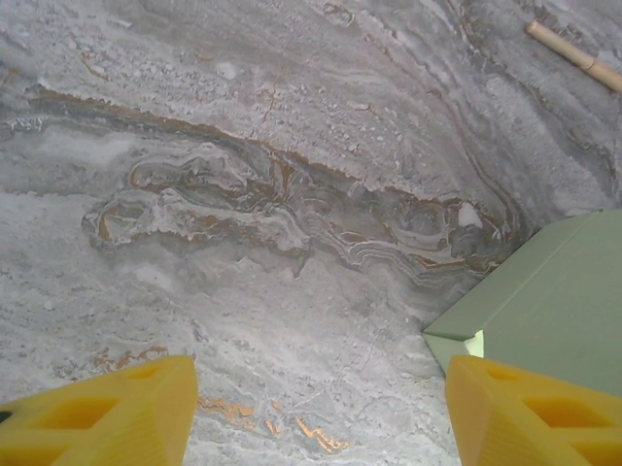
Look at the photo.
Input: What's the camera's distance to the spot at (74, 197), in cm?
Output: around 16.3 centimeters
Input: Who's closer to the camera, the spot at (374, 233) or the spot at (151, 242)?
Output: the spot at (151, 242)
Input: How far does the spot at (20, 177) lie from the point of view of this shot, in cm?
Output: around 15.6 centimeters
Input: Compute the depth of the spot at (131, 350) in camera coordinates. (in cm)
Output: around 16.0 centimeters
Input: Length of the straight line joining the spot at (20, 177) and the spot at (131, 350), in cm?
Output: around 8.5 centimeters
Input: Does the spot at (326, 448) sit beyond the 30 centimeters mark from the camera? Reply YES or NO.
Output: NO
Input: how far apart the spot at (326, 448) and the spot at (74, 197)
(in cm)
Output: around 16.5 centimeters
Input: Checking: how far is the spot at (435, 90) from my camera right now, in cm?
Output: around 27.2 centimeters
